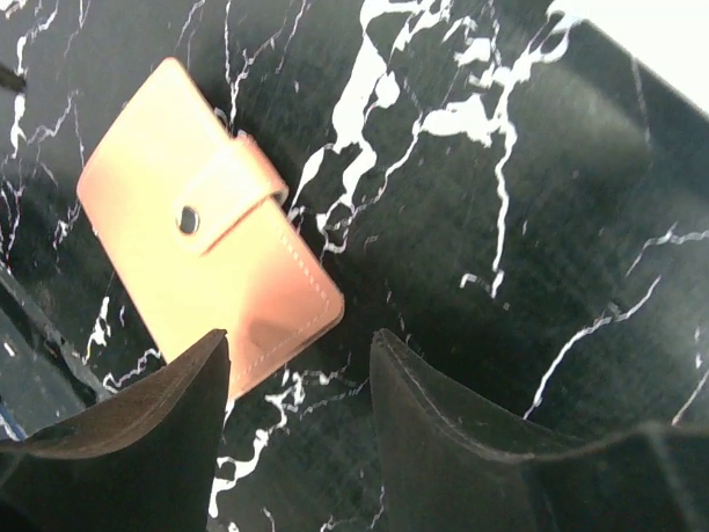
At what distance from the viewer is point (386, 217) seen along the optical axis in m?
0.152

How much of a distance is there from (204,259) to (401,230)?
6.6 cm

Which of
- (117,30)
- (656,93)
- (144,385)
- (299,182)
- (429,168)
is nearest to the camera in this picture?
(144,385)

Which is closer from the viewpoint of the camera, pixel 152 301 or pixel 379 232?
pixel 379 232

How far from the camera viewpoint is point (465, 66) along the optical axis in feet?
0.442

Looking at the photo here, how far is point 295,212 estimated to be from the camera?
0.166 metres

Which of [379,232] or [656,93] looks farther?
[379,232]

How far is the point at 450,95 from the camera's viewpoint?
0.138 meters

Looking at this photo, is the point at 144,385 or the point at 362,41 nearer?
the point at 144,385

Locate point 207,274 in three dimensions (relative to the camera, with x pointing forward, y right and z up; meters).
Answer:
(0.166, -0.050, -0.003)

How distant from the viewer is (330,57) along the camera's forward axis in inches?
5.96

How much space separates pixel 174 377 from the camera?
0.324 feet

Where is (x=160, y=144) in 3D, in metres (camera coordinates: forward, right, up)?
(0.167, -0.067, 0.042)

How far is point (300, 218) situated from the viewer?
166 millimetres

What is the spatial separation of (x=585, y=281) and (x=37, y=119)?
0.784ft

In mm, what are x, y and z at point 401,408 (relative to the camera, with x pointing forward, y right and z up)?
(102, 9, -29)

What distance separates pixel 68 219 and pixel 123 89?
0.072 m

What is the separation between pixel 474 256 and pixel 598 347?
0.038 meters

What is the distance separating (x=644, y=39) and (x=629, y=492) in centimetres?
11.1

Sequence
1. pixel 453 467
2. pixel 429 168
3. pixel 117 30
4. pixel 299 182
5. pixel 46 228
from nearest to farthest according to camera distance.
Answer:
pixel 453 467
pixel 429 168
pixel 299 182
pixel 117 30
pixel 46 228

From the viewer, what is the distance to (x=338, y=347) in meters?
0.168

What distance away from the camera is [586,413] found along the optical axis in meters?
0.136

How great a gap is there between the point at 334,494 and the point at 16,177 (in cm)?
21.8
